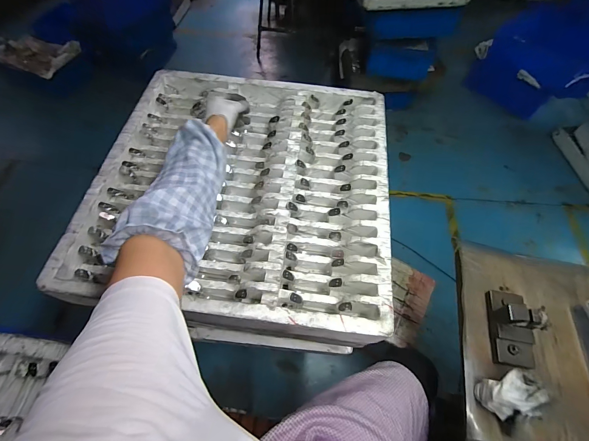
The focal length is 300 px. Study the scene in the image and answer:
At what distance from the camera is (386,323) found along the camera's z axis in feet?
1.44

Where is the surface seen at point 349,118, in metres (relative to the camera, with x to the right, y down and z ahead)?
(0.126, -0.233, 0.678)

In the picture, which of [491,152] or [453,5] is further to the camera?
[491,152]

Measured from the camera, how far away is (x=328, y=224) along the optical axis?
1.804ft

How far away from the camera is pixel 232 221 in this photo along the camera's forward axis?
57.1 centimetres

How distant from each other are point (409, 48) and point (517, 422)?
1.87 meters

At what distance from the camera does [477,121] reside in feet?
6.06

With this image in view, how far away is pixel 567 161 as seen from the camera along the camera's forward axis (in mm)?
1844

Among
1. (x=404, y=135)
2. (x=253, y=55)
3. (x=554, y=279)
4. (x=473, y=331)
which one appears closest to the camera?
(x=473, y=331)

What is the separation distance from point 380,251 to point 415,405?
0.37 m

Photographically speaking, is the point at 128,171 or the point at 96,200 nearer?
the point at 96,200

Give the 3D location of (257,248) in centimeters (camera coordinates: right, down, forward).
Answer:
(-6.2, 4.7, 49.8)

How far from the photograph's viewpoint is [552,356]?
0.55 metres

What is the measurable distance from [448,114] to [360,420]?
188.8 centimetres

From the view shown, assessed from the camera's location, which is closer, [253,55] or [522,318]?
[522,318]

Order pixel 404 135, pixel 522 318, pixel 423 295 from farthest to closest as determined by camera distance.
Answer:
pixel 404 135 → pixel 423 295 → pixel 522 318

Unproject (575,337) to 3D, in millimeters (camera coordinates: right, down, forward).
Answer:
(537, 224, 568)

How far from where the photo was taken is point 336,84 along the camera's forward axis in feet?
6.24

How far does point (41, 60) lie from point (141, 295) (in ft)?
8.92

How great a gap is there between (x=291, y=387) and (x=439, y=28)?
195.4 cm

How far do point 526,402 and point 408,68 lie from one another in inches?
71.60

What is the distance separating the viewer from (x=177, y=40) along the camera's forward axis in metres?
2.25

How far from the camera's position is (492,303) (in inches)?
22.58
